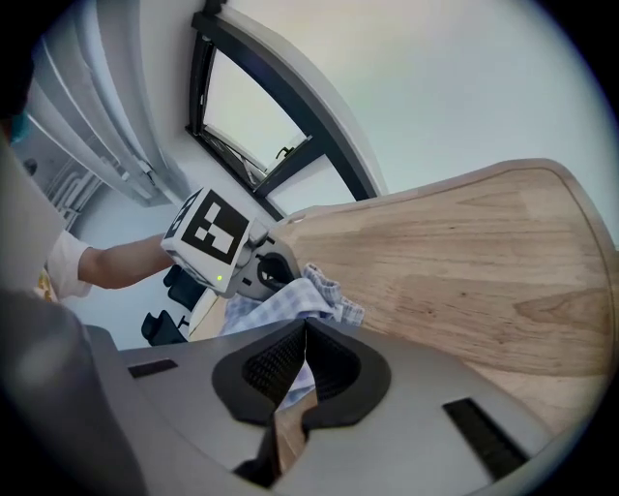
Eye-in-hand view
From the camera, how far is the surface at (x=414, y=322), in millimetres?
approx. 114 mm
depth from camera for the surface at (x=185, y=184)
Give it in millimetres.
approx. 1347 mm
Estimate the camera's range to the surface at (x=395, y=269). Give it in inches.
approx. 6.5 in
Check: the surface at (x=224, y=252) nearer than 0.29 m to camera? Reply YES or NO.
YES
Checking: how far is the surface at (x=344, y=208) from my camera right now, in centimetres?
approx. 35.2 cm
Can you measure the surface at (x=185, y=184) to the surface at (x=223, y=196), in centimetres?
approx. 193.0 cm
